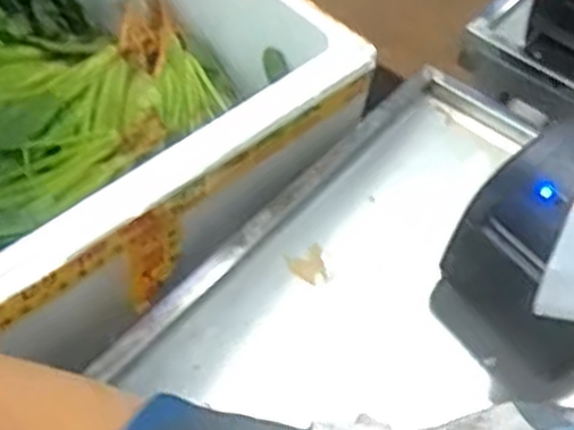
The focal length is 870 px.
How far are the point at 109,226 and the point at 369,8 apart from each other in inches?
32.47

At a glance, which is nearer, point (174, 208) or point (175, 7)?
point (174, 208)

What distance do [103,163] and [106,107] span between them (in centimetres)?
7.3

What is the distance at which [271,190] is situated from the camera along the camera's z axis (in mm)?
817

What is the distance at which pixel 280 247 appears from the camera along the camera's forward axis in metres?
0.785

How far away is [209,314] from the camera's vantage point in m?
0.760

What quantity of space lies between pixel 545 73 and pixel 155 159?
0.502m

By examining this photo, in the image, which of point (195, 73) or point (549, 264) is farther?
point (195, 73)

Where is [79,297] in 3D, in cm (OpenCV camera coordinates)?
(-16.5, 6.6, 69.6)

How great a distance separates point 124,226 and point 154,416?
412 millimetres

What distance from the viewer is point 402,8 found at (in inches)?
53.67

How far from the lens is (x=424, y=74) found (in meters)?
0.944

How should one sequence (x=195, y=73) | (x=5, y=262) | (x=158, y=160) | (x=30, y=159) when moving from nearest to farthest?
(x=5, y=262) < (x=158, y=160) < (x=30, y=159) < (x=195, y=73)

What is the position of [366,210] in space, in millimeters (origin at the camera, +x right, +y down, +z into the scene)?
(78, -5, 856)

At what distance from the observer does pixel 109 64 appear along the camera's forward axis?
91.6cm

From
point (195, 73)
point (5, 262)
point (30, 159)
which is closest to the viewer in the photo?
point (5, 262)

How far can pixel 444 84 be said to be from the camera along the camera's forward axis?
94.8 cm

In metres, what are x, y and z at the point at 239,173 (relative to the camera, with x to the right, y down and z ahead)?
(-0.042, -0.037, 0.773)

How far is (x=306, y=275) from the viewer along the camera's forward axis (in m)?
0.789

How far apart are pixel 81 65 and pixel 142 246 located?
0.293 meters

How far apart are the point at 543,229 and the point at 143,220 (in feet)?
1.031

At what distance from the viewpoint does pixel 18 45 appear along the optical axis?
945mm

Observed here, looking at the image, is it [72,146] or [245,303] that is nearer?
[245,303]
